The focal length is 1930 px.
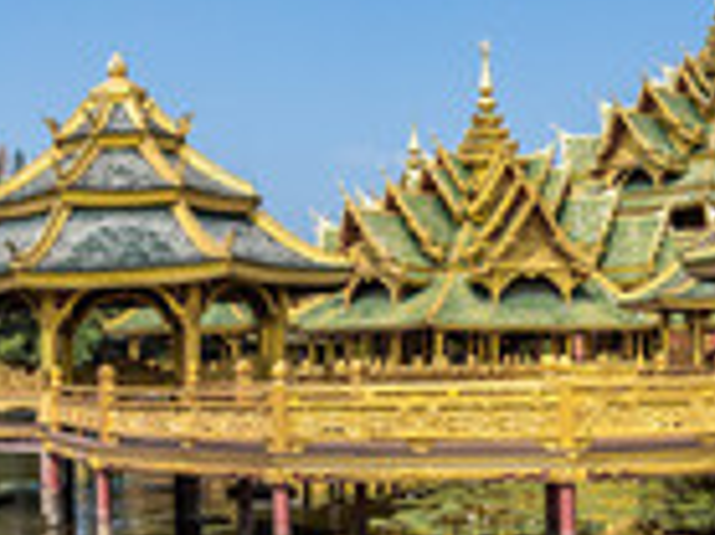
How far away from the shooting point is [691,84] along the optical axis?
165 feet

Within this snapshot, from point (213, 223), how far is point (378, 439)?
9517mm

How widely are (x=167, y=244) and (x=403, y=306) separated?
37.8ft

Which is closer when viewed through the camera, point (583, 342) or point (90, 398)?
point (90, 398)

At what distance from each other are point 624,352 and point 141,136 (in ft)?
46.9

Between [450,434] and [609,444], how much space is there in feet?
4.89

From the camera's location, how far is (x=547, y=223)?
122ft

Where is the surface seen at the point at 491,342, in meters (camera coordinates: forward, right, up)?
(38.34, 2.65, -1.47)

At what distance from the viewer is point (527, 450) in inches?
715

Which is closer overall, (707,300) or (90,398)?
(90,398)

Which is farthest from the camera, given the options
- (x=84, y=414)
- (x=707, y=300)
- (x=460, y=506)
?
(x=707, y=300)

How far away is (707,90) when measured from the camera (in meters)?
49.9

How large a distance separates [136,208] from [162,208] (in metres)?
0.37

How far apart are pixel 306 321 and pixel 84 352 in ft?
91.4

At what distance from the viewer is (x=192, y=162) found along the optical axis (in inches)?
1117

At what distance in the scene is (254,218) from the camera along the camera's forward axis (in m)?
28.4

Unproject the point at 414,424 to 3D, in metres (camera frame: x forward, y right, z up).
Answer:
(18.64, 0.57, -1.48)

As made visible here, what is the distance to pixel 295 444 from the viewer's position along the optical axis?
758 inches

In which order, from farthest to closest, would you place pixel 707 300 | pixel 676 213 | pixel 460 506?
1. pixel 676 213
2. pixel 707 300
3. pixel 460 506

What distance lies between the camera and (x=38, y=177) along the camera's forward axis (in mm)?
28805

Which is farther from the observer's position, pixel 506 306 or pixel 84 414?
pixel 506 306

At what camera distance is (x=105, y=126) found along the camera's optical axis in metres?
28.1

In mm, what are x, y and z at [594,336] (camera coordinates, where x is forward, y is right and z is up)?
(38240, 4652, -1381)
